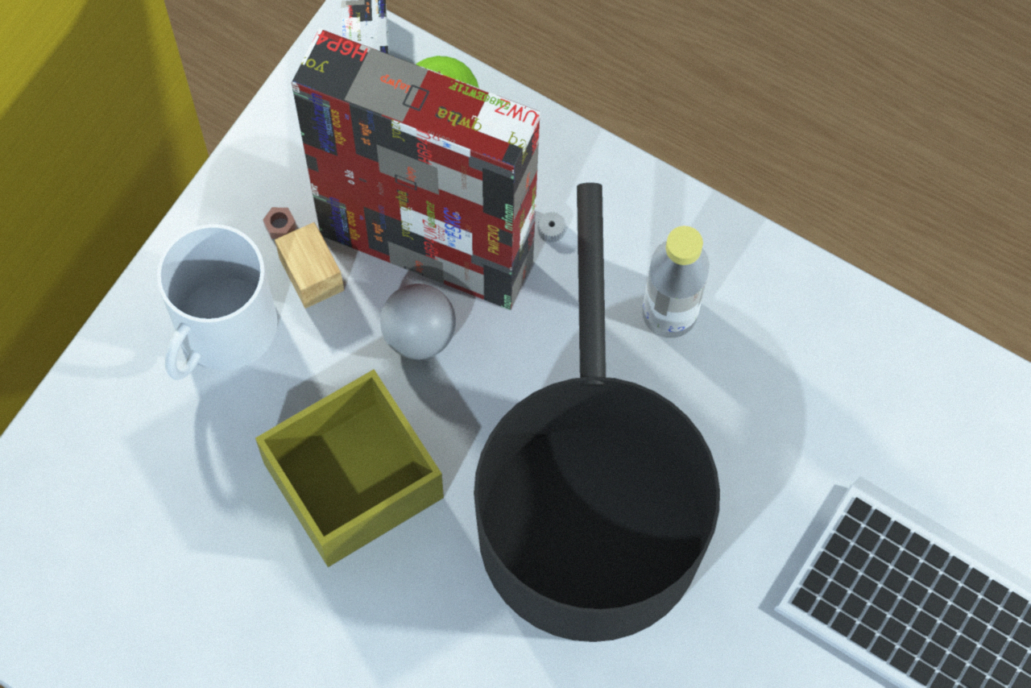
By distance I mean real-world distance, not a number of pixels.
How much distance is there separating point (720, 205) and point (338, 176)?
37.2 centimetres

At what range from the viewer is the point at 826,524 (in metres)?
1.749

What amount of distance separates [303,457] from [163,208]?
2.894 ft

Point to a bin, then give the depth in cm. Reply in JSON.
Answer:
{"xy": [351, 467], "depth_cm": 177.3}

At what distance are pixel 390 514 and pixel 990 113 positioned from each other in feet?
4.686

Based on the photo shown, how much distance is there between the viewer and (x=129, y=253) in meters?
2.551

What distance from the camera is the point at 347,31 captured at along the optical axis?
1.892 m

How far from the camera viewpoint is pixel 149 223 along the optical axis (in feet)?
8.398

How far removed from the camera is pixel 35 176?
86.68 inches

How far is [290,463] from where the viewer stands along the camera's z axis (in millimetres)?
1774

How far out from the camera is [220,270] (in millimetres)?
1818

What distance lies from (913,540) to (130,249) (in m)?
1.188

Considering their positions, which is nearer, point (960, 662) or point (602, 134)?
point (960, 662)

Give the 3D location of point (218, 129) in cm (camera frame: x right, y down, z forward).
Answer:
(-40.9, -29.6, 280.7)

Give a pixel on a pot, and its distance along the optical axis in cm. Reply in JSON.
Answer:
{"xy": [594, 486], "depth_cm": 176.8}

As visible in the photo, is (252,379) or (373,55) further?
(252,379)

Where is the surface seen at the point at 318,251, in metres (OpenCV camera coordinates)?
(-0.174, -0.082, 1.803)

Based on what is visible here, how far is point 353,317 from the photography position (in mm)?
1827
